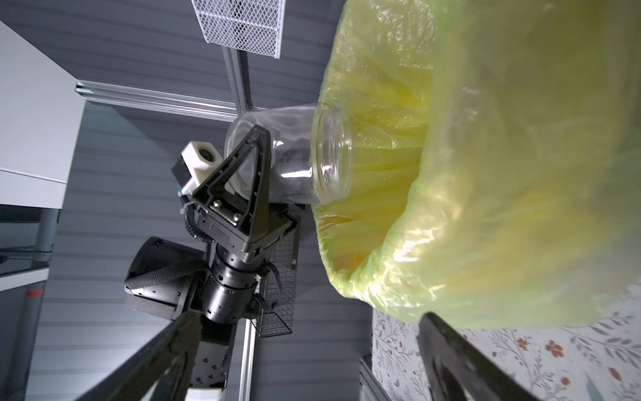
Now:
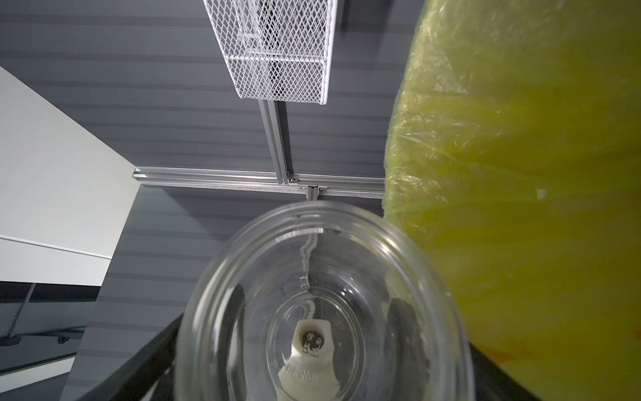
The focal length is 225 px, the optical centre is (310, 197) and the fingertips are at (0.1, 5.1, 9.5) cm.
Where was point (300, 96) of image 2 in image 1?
[258, 50]
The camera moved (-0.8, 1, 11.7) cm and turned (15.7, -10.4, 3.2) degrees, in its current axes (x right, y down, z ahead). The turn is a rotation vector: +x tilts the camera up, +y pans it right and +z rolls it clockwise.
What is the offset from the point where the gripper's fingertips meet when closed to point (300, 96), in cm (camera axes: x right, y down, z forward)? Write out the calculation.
Match in image 1: (258, 50)
Lens distortion: small, but non-square pixels can throw off triangulation
Depth by eye ≈ 26.2 cm
Right of the camera ≈ -1.2 cm
Down from the camera ≈ -10.9 cm
Offset = (right, down, depth) - fingertips = (-1.2, -10.9, 26.2) - (0.1, 5.1, 9.5) = (-1.3, -16.0, 16.7) cm
Between the fingers? no
